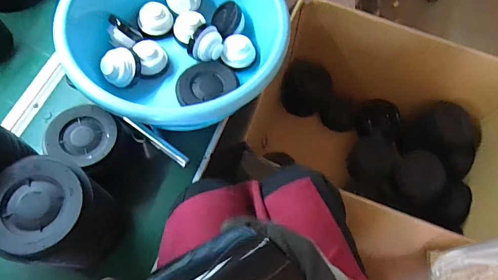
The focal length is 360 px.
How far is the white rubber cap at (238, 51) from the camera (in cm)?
67.9
